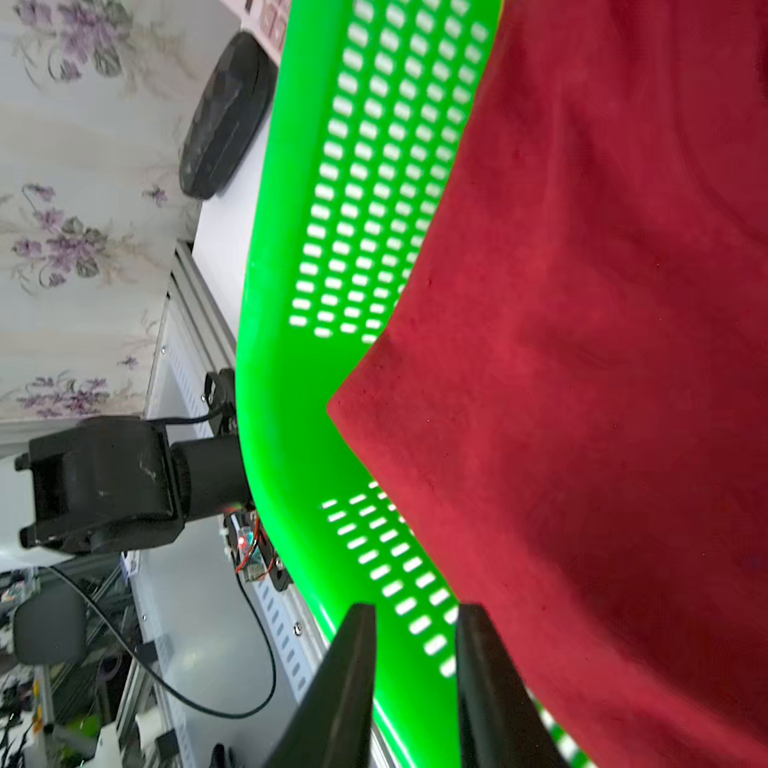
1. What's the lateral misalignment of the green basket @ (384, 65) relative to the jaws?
0.9 cm left
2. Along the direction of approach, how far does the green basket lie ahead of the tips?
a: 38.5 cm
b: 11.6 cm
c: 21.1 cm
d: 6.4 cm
b
